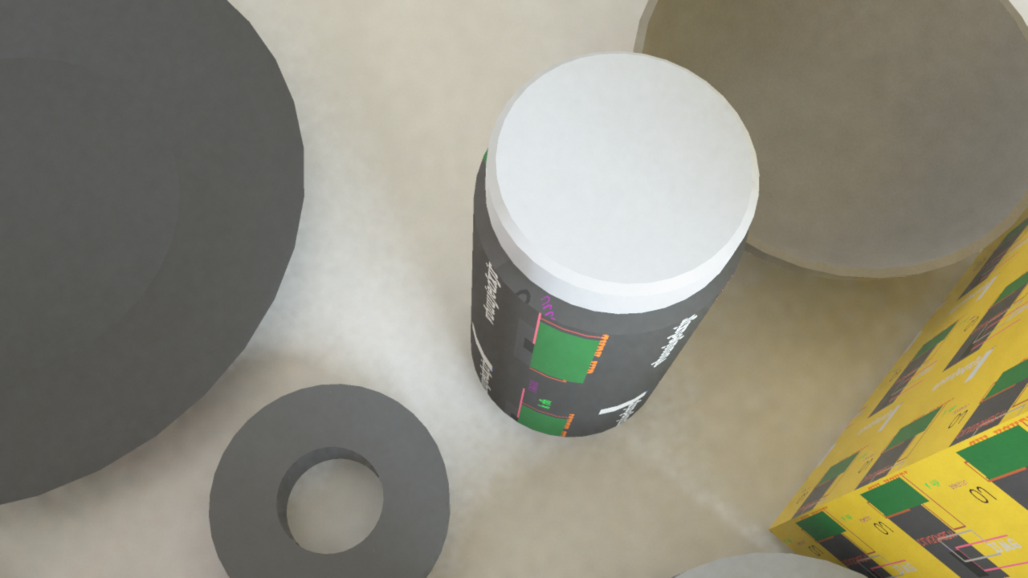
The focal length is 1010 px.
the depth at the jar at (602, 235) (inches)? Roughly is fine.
8

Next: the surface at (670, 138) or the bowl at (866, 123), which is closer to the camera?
surface at (670, 138)

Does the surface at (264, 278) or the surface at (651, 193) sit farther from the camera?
surface at (264, 278)

